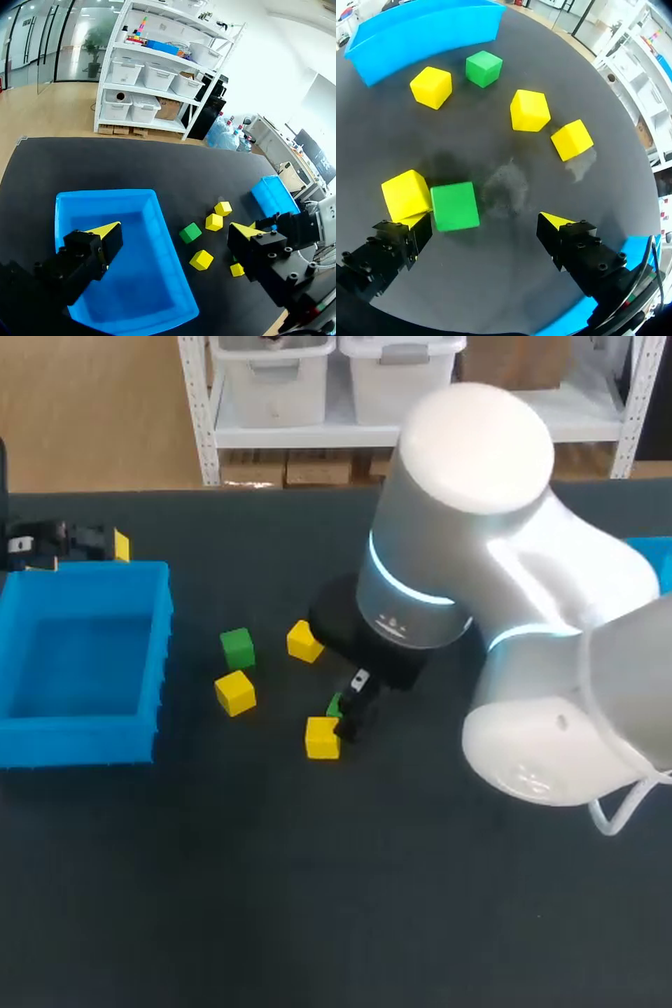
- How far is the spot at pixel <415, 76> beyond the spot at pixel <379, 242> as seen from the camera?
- 8.7 cm
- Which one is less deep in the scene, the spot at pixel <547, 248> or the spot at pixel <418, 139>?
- the spot at pixel <547, 248>
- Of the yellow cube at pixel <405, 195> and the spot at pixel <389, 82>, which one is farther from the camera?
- the spot at pixel <389, 82>
